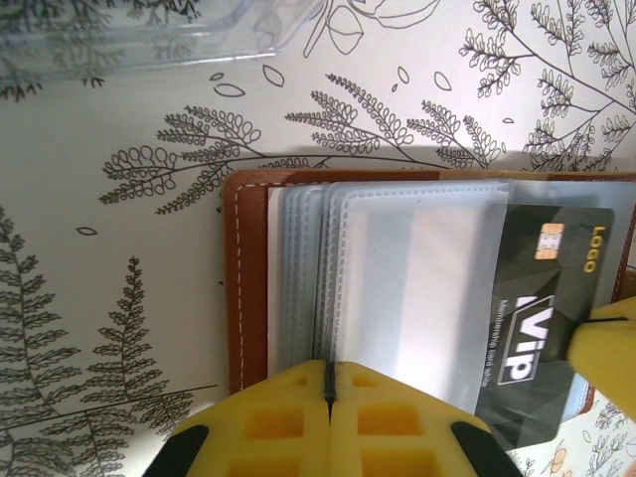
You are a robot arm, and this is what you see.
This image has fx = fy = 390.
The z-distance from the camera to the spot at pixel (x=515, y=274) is 11.1 cm.
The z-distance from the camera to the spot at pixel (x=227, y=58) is 7.8 cm.
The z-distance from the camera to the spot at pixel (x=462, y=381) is 11.5 cm.
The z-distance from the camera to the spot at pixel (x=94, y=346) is 8.0 cm.
